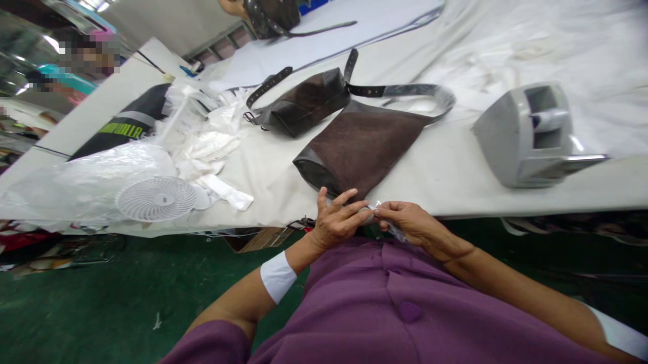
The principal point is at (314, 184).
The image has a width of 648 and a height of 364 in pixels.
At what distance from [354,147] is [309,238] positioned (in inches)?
10.11

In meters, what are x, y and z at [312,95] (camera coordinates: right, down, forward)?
(-0.007, -0.348, 0.467)

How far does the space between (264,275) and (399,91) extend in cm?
65.7

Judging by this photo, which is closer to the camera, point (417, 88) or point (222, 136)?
point (417, 88)

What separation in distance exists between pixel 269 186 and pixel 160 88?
0.98 meters

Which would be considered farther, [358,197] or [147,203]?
[147,203]

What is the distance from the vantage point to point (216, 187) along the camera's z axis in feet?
1.87

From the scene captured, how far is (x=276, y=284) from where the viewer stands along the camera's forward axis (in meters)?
0.26

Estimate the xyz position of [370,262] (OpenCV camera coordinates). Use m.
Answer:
(0.089, 0.166, 0.252)

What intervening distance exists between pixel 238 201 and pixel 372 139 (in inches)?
17.51

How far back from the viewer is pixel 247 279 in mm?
269

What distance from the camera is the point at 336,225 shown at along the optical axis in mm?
256

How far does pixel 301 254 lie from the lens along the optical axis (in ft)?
0.91

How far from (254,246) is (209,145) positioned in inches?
30.75

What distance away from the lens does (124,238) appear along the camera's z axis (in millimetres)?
2280

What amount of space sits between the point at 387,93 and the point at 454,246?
1.689ft

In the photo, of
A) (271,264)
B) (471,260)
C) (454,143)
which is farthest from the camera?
(454,143)

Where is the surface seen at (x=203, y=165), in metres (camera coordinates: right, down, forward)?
(-0.442, -0.098, 0.623)

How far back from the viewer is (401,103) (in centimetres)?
46.6

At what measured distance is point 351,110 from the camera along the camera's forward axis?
376 mm

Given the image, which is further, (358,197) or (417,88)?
(417,88)

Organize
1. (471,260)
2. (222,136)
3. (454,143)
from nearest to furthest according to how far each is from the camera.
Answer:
(471,260), (454,143), (222,136)

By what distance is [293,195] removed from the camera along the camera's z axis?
45.4cm
